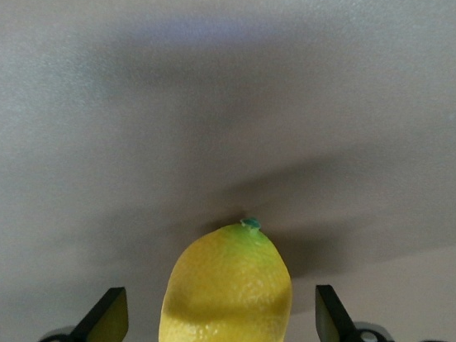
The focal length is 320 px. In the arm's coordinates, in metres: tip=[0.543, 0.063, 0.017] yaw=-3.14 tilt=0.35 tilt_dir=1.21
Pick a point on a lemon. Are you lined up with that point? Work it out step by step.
Lemon: pixel (225, 301)
Where the gripper would land: (222, 290)
Offset right in the picture ≈ 0.007 m
Offset up in the picture ≈ 0.022 m (measured parallel to the ground, though from here the point appears below the landing spot)
Picture right, in the arm's axes = (cos(yaw), sin(yaw)) = (cos(-3.14), sin(-3.14)) = (-1.000, -0.002)
Picture up, in the arm's axes = (-sin(yaw), cos(yaw)) = (0.002, -1.000)
Move = offset right × picture right + offset up × picture up = 0.007 × (-1.000, -0.002) + 0.022 × (0.002, -1.000) = (-0.007, -0.022) m
Target = tip + move = (0.543, 0.063) + (-0.007, -0.022) = (0.536, 0.041) m
Length of the move = √((-0.007)² + (-0.022)²) = 0.023 m
Lined up (within 0.02 m)? 0.023 ≥ 0.02, so no
